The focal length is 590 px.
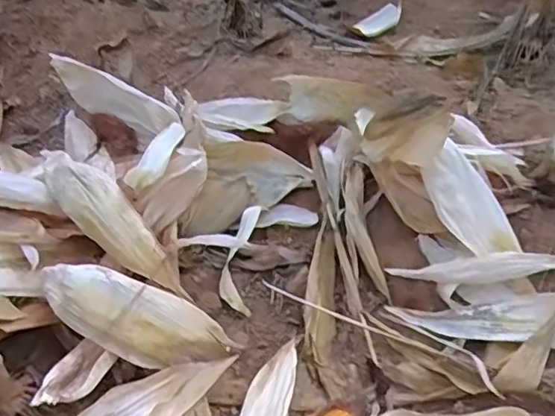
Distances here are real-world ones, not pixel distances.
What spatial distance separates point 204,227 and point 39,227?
0.23 metres

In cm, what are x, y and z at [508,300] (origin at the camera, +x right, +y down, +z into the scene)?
(29.1, 11.6, 73.8)

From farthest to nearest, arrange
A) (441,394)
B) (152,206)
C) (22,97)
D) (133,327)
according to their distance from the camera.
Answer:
(22,97), (152,206), (441,394), (133,327)

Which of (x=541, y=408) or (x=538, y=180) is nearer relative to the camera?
(x=541, y=408)

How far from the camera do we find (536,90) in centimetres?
116.0

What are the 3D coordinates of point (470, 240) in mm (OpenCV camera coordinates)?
(253, 43, 769)

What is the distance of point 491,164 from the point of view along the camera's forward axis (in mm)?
834

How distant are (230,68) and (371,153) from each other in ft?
1.48

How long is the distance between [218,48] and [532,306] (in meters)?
0.76

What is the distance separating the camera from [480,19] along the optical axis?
1.38 meters

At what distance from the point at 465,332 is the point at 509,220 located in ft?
0.60

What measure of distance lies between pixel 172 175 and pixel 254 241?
17.1cm

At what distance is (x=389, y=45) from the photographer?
134.0 cm

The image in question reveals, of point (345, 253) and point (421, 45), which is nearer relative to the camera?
point (345, 253)

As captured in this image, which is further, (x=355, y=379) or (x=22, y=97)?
(x=22, y=97)

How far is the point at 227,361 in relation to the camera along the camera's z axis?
2.077ft

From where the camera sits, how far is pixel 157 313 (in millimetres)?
637

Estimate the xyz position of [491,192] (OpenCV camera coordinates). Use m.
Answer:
(0.288, -0.021, 0.788)

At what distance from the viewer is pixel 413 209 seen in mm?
831

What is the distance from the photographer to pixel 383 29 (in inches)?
54.94

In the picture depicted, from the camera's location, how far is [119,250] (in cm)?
64.9

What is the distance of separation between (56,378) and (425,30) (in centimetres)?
117.4

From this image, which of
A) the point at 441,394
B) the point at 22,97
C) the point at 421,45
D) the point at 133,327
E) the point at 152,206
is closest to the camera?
the point at 133,327
